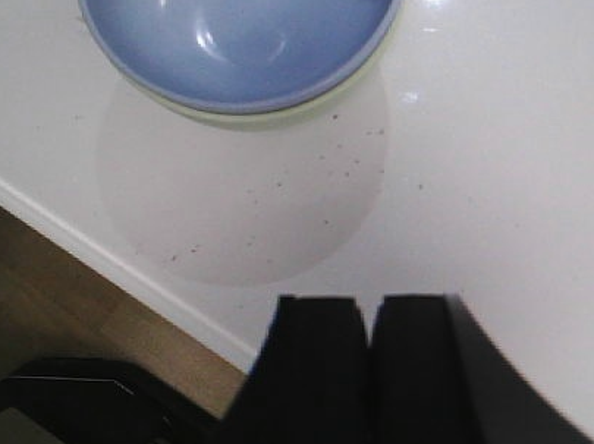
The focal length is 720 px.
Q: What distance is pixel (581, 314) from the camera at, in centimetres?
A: 31.1 cm
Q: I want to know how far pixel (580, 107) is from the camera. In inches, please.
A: 13.1 in
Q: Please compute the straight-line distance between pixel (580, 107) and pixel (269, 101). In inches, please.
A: 6.2 in
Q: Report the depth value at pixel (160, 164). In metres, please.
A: 0.347 m
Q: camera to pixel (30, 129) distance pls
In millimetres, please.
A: 358 mm
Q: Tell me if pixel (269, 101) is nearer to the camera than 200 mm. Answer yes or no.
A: no
